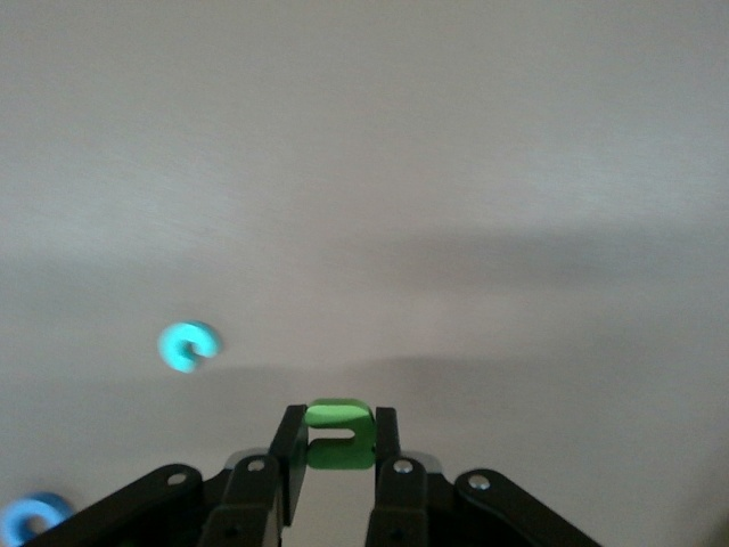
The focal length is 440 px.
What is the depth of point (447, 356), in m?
0.237
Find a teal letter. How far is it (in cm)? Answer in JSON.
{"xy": [187, 348], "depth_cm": 23.0}
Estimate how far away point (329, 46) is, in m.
0.220
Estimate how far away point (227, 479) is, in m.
0.119
